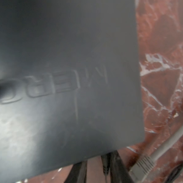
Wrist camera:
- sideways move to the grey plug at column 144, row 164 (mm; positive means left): -48
